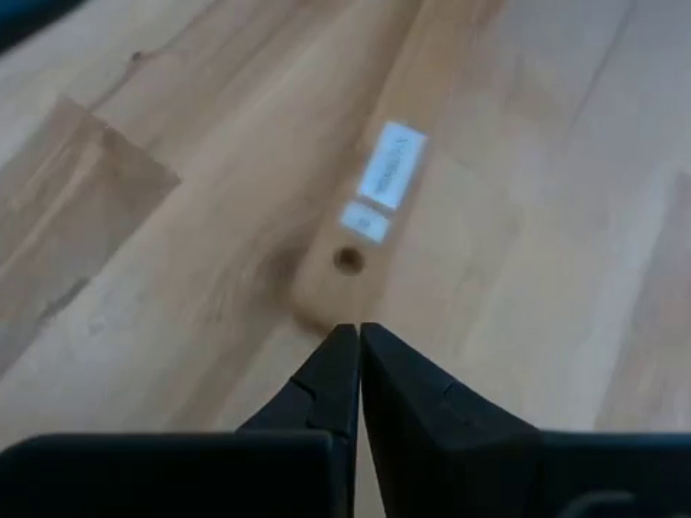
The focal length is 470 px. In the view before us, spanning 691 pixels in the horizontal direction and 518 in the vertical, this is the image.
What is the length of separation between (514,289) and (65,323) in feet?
0.395

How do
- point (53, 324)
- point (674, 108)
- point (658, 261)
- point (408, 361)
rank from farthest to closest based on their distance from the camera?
point (674, 108)
point (658, 261)
point (53, 324)
point (408, 361)

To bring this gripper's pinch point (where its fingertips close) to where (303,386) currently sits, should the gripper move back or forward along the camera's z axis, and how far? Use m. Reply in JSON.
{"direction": "back", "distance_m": 0.039}

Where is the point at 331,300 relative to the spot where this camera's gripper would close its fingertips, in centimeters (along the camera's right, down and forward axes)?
(-0.7, -0.9, 1.4)

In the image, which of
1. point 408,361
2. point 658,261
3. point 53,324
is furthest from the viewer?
point 658,261

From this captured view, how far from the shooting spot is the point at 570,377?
0.444 feet

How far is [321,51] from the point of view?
15.1 cm

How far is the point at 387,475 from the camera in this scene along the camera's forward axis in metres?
0.081

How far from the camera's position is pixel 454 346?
5.07 inches

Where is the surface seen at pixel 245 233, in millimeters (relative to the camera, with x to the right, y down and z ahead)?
(-27, -7, 123)

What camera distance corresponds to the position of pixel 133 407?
102 millimetres

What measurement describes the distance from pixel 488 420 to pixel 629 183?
0.461 ft

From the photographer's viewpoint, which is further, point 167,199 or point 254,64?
point 254,64

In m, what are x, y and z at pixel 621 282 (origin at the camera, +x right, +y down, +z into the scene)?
(0.087, 0.008, 0.152)

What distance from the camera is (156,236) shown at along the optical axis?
0.381 feet

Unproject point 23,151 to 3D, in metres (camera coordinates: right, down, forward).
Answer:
(-0.082, -0.027, 0.114)

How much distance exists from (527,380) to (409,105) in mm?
91

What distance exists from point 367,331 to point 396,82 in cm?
9.3

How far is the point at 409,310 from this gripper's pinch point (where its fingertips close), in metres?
0.024

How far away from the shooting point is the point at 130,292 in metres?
0.110

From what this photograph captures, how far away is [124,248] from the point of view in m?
0.113

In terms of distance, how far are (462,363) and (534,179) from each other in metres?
0.069

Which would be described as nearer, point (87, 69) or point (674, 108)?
point (87, 69)

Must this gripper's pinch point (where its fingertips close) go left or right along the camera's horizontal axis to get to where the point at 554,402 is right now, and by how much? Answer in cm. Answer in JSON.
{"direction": "right", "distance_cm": 5.4}

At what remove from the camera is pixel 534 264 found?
0.477 ft

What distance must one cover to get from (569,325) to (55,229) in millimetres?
143

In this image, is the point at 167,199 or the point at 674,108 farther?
the point at 674,108
